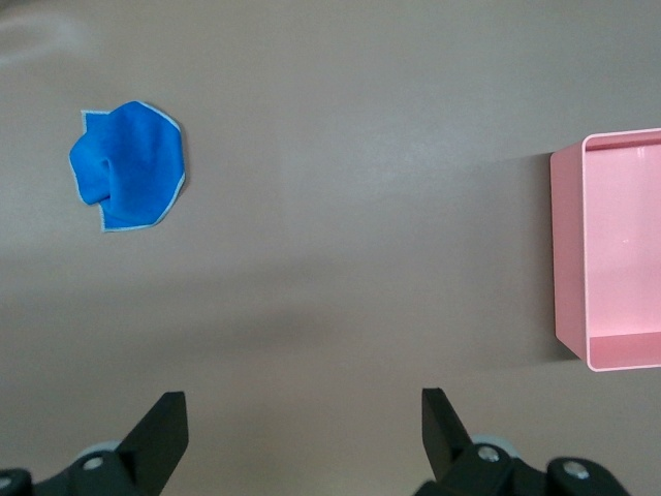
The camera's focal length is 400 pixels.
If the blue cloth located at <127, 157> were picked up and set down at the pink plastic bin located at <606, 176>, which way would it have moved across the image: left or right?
right
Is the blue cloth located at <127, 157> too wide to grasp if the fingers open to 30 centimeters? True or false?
False
